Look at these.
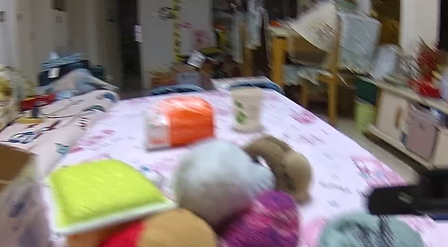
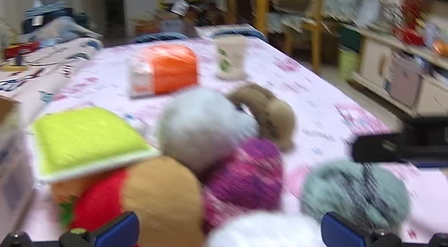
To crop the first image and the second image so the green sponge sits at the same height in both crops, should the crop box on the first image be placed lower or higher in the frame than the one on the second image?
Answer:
Lower
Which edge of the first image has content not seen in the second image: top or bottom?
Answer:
Top
